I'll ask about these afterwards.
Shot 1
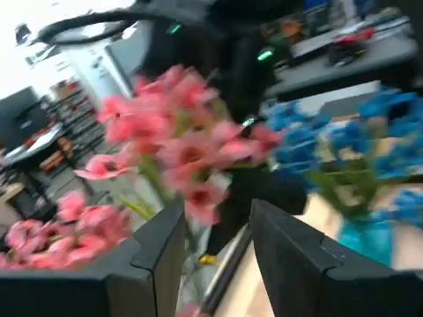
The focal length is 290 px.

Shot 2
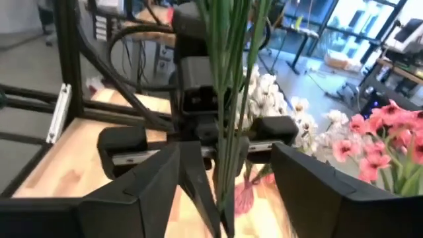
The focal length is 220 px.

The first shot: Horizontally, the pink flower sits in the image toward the left.
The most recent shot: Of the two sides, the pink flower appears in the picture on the right.
